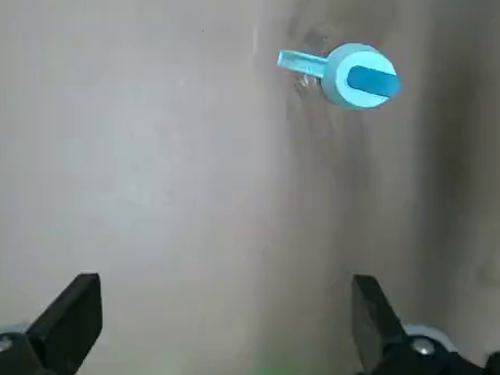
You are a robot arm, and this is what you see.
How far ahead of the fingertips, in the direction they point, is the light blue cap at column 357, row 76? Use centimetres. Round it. about 26 centimetres
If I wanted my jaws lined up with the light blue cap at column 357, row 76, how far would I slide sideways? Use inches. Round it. right 4 inches
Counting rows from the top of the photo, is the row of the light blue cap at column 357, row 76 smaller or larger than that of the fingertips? smaller
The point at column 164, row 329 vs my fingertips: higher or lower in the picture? lower
